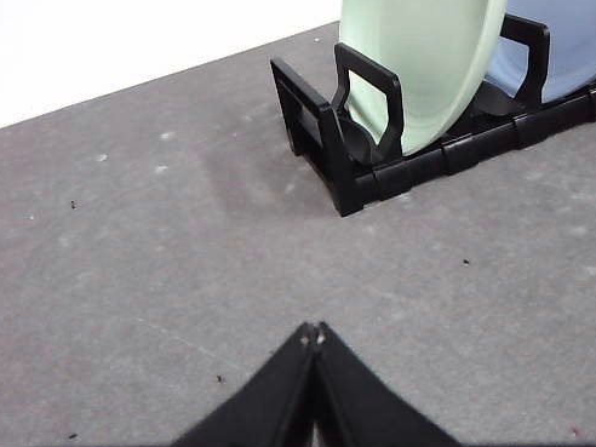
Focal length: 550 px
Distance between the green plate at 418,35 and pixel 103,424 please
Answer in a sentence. The segment joining the green plate at 418,35 and pixel 103,424 has a length of 12.2 inches.
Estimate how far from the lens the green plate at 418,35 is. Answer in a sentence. In camera coordinates, the green plate at 418,35 has a depth of 15.1 inches.
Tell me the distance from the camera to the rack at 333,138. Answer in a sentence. The rack at 333,138 is at a depth of 13.4 inches.
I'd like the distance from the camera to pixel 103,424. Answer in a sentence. Pixel 103,424 has a depth from the camera of 10.5 inches.
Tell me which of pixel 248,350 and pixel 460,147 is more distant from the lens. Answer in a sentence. Comparing pixel 248,350 with pixel 460,147, the object at greater depth is pixel 460,147.
